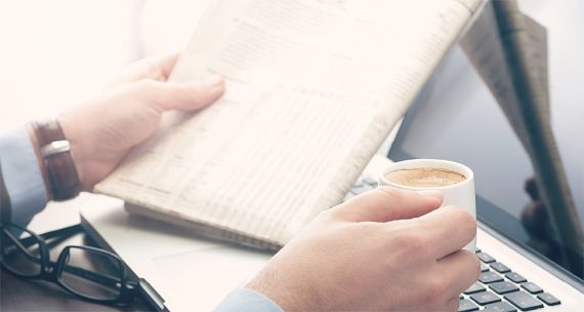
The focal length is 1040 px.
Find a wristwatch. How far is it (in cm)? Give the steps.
Position in the image: (57, 160)
Edges: (44, 120), (70, 198)
Size in the image = √((70 − 44)² + (198 − 120)²) = 82 px
Actual size ≈ 6.7 cm
Distance = focal length × actual size / size in the image = 1040 × 6.7 / 82 = 85.0 cm
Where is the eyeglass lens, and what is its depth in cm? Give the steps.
Position in the image: (87, 275)
Edges: (65, 262), (121, 286)
Size in the image = √((121 − 65)² + (286 − 262)²) = 61 px
Actual size ≈ 4.4 cm
Distance = focal length × actual size / size in the image = 1040 × 4.4 / 61 = 75.0 cm
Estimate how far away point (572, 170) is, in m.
0.737
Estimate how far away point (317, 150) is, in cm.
74.8
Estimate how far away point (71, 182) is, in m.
0.843
